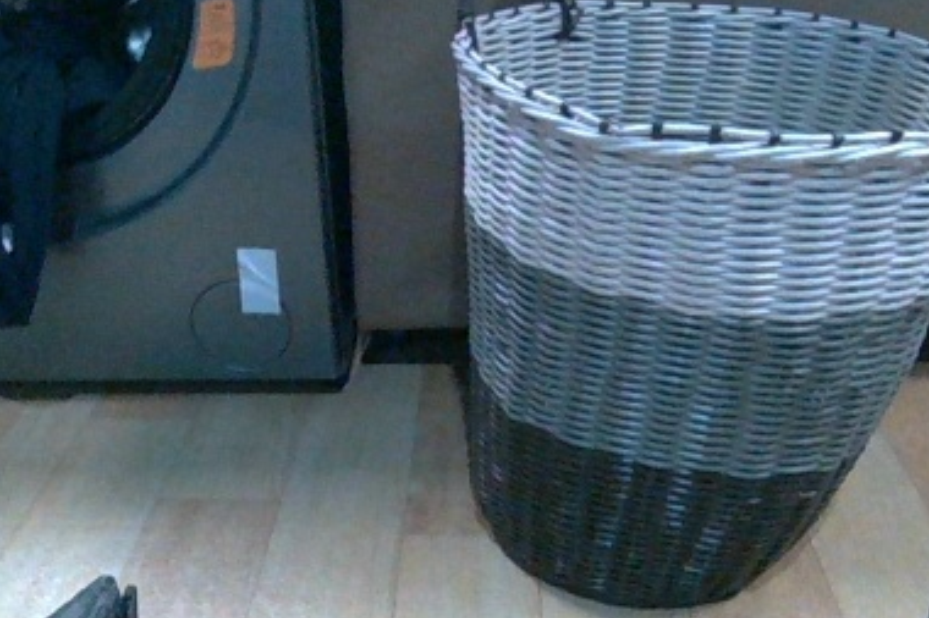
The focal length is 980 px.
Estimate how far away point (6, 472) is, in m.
1.02
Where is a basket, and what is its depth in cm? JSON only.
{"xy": [729, 203], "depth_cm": 62.8}
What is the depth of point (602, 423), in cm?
75.0
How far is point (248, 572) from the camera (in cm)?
88.8
